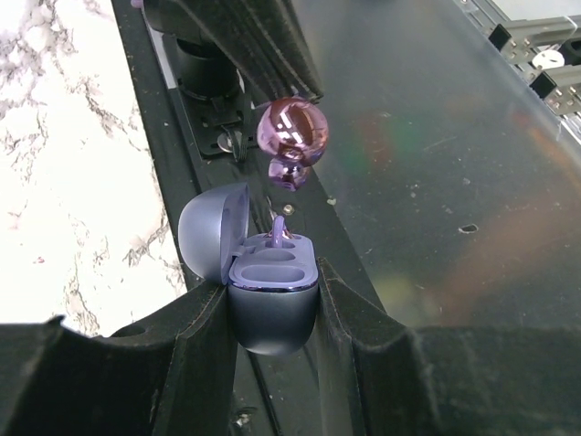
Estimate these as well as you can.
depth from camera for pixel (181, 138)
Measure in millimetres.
Pixel (181, 138) sits about 386 mm away.
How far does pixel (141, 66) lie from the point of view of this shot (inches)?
Its depth is about 16.8 in.
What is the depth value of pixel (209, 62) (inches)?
The depth is 14.1 in.
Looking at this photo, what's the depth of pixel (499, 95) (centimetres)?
50.7 cm.
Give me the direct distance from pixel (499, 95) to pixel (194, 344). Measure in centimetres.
The distance is about 57.4 cm.
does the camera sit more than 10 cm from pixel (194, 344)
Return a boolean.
False
